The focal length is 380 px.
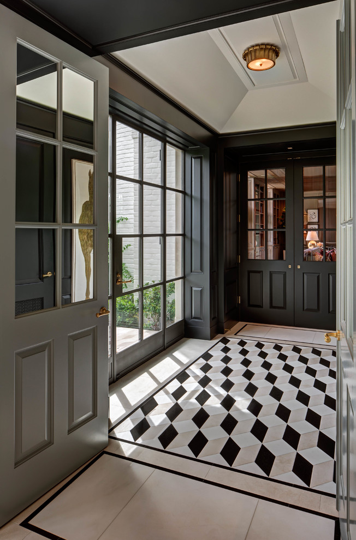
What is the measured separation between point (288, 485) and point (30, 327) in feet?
5.11

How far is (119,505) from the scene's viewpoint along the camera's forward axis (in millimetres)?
1835

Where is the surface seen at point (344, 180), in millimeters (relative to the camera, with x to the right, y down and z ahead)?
(678, -365, 1533)

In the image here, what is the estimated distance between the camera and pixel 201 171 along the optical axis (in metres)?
4.67

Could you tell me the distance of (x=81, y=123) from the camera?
207 cm

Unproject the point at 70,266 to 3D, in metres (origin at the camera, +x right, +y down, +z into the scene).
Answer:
(-0.58, -0.02, 2.03)

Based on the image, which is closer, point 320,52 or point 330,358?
point 320,52

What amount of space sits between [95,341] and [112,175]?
1.60 metres

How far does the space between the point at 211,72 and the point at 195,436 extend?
10.3 ft

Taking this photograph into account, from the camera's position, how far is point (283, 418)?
270 cm

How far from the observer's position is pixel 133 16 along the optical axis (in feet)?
5.95

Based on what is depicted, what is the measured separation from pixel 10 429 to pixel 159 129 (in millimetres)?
3040

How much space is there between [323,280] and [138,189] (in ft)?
9.81

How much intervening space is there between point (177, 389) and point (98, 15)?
267cm

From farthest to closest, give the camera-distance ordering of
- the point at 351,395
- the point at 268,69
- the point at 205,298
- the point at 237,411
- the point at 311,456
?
the point at 205,298, the point at 268,69, the point at 237,411, the point at 311,456, the point at 351,395

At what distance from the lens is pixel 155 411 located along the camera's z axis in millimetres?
2811

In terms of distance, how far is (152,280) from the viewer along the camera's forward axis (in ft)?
13.1

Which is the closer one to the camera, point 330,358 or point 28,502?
point 28,502

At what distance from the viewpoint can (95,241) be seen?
2191 mm

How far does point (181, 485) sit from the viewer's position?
6.51 feet

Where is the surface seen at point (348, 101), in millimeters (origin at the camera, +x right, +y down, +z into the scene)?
(573, -566, 1268)

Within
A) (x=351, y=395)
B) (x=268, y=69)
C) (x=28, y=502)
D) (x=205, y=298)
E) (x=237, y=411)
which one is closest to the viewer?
(x=351, y=395)

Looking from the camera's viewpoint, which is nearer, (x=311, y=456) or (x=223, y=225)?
(x=311, y=456)
